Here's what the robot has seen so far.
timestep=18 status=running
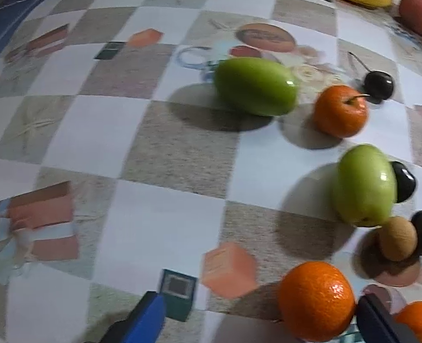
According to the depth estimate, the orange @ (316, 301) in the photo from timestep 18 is 93 millimeters from the camera.
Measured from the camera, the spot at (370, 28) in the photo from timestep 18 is 233 millimeters away.
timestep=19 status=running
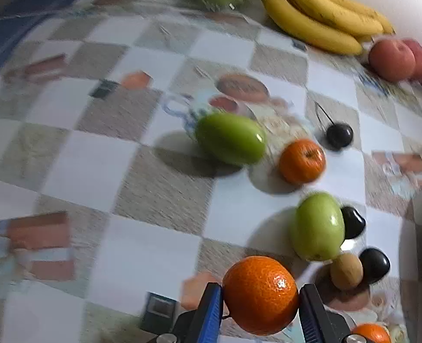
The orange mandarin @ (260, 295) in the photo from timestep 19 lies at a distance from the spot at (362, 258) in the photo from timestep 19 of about 109 millimeters.
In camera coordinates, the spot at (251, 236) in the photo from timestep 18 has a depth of 140 millimeters.
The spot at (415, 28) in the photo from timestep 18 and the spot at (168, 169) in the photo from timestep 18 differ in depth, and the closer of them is the spot at (168, 169) in the photo from timestep 18.
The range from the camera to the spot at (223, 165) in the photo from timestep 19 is 208 millimeters.
